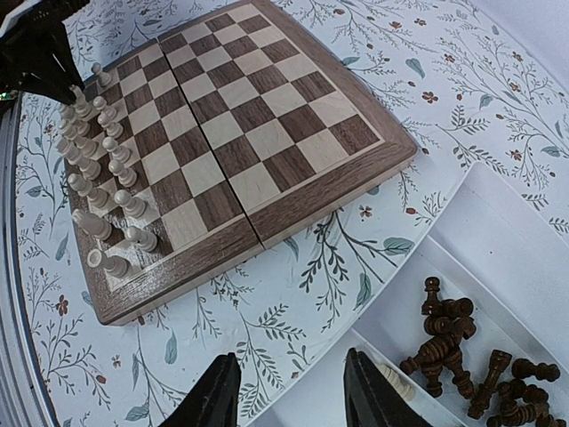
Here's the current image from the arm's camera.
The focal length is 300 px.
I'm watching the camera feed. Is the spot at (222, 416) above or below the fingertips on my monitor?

below

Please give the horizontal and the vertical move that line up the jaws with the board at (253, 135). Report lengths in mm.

left by 26 mm, then up by 42 mm

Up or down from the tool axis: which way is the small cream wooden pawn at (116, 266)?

down

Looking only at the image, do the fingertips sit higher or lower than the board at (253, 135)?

lower

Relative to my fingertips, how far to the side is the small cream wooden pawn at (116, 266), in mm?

left by 124 mm

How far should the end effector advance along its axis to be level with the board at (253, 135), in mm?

177 mm

